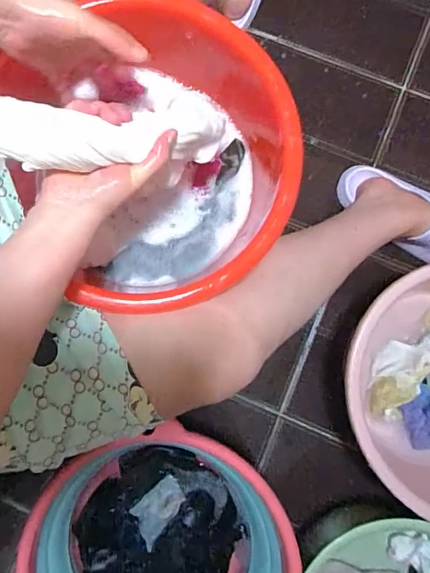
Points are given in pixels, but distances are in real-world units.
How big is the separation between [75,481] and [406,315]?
58.0 centimetres

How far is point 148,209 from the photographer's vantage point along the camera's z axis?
1.816 ft

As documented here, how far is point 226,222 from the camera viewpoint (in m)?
0.564

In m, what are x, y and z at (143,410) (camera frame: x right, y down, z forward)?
(-0.079, 0.116, 0.431)

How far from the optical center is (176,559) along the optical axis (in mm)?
679

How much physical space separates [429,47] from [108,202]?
2.527 feet

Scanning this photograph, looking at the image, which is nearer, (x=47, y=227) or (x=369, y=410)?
(x=47, y=227)

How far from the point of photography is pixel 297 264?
0.561 metres

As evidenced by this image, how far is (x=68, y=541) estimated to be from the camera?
649 millimetres

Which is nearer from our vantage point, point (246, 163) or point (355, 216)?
point (246, 163)

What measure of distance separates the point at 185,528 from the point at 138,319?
16.03 inches

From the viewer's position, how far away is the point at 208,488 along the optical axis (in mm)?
677

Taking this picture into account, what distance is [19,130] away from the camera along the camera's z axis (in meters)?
0.308

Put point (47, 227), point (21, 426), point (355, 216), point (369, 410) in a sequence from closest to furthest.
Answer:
1. point (47, 227)
2. point (21, 426)
3. point (355, 216)
4. point (369, 410)

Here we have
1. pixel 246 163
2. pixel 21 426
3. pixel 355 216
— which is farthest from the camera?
pixel 355 216

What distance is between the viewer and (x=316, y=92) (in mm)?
746

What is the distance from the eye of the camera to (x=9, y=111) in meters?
0.307

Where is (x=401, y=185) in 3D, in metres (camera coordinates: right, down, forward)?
(0.289, -0.178, 0.726)

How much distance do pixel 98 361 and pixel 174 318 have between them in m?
0.089

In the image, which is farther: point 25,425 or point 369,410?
point 369,410

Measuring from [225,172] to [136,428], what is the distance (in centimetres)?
33.7

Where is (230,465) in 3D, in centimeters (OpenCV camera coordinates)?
(0.8, 22.7, 60.4)

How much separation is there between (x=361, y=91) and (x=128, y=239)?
0.518 m
